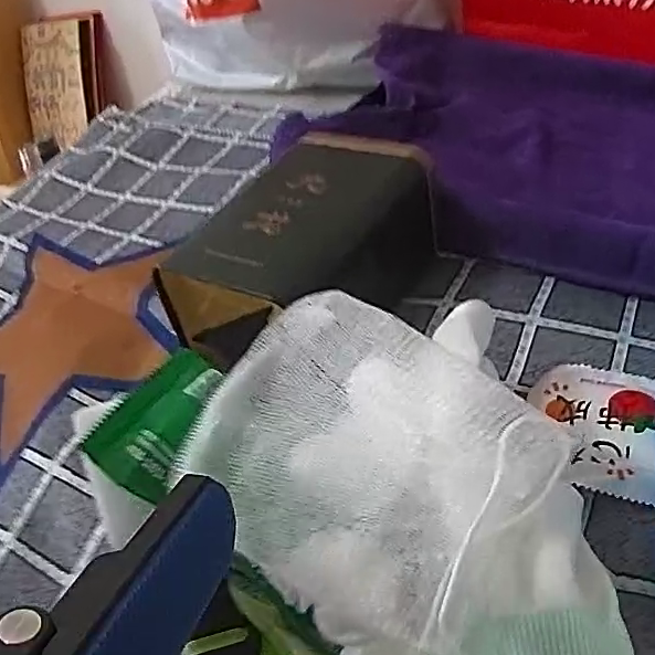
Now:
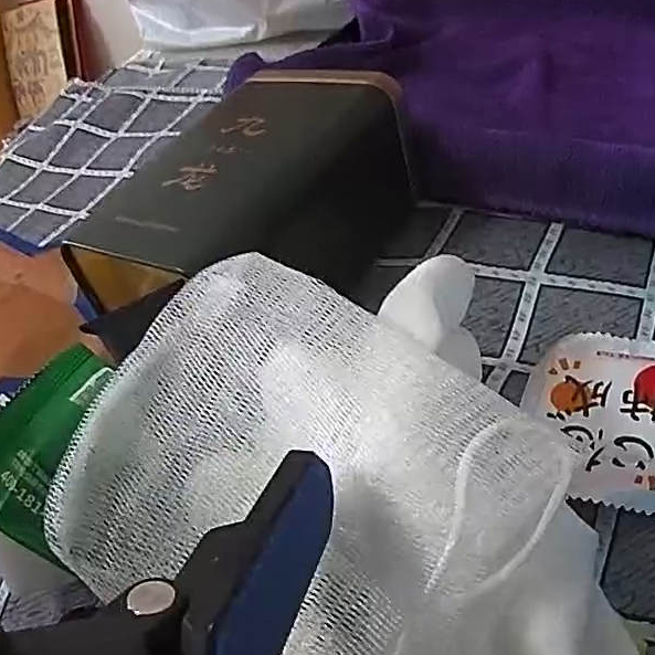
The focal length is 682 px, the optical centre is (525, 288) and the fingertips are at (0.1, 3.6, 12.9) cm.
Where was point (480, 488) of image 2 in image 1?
[512, 459]
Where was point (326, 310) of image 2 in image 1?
[398, 336]
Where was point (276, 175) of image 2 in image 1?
[339, 227]
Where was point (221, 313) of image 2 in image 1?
[314, 333]
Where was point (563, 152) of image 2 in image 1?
[562, 223]
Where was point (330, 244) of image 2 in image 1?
[374, 284]
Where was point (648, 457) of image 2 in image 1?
[617, 456]
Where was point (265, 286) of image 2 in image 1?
[348, 316]
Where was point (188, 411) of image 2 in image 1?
[289, 404]
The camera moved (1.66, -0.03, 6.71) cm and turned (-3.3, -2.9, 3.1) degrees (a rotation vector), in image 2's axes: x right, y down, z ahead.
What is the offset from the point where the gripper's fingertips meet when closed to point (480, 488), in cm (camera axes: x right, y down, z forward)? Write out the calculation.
In image 1: (512, 459)
Lens distortion: small
Corrected for the turn = (512, 459) rotated by (3.3, 2.9, -3.1) degrees = (555, 417)
Parallax in x = 555 - 480 = 75 px
Pixels from centre = 555 - 525 = 30 px
Depth = (focal length * move right - pixels from centre * move ahead) / parallax = (682 * 1.66 - 30 * 6.71) / 75 = (1132.12 - 201.3) / 75 = 930.82 / 75 = 12.4 cm
Right of the camera ~ -0.8 cm
Down from the camera ~ 3.8 cm
Offset = (right, down, depth) - fingertips = (-0.8, 3.8, 12.4) - (0.1, 3.6, 12.9) = (-0.9, 0.2, -0.5) cm
If I closed now, would that point be between the fingertips? yes
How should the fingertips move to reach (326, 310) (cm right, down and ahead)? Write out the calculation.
In image 1: (398, 336)
Lens distortion: small
Corrected for the turn = (398, 336) rotated by (3.3, 2.9, -3.1) degrees = (435, 302)
Parallax in x = 435 - 326 = 109 px
Pixels from centre = 435 - 525 = -90 px
Depth = (focal length * move right - pixels from centre * move ahead) / parallax = (682 * 1.66 - (-90) * 6.71) / 109 = (1132.12 - (-603.9)) / 109 = 1736.02 / 109 = 15.9 cm
Right of the camera ~ -4.8 cm
Down from the camera ~ 0.5 cm
Offset = (right, down, depth) - fingertips = (-4.8, 0.5, 15.9) - (0.1, 3.6, 12.9) = (-4.9, -3.1, 3.0) cm
If I closed now, would that point be between the fingertips? no
